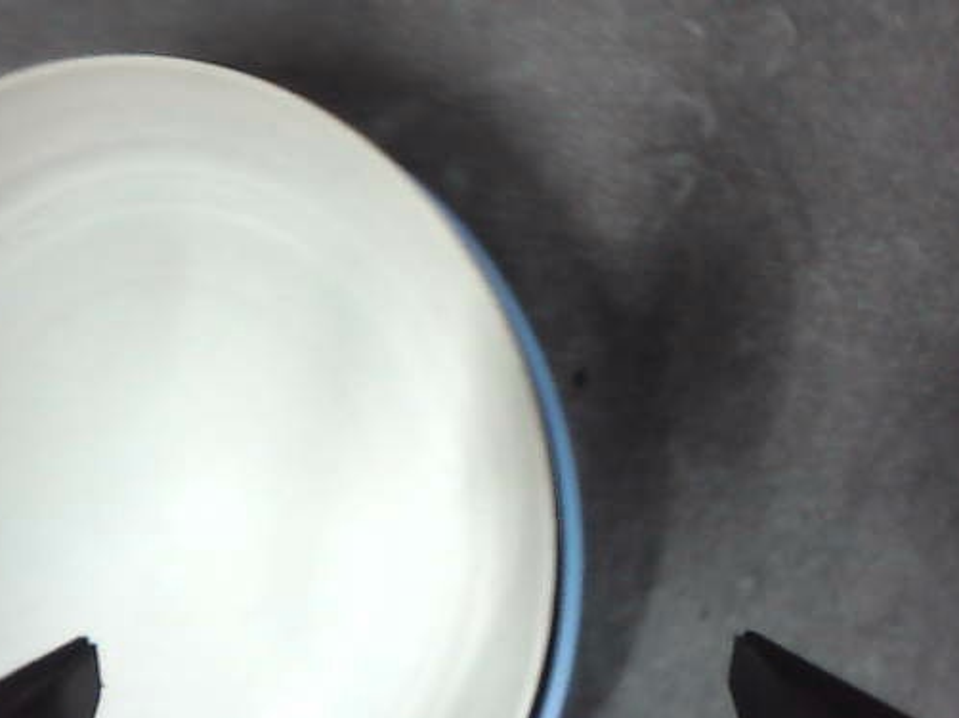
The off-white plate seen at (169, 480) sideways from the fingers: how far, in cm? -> About 6.3 cm to the left, I think.
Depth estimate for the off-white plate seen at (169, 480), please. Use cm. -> 21.9 cm, roughly.
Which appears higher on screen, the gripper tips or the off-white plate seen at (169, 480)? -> In the picture, the off-white plate seen at (169, 480) appears higher than the gripper tips.
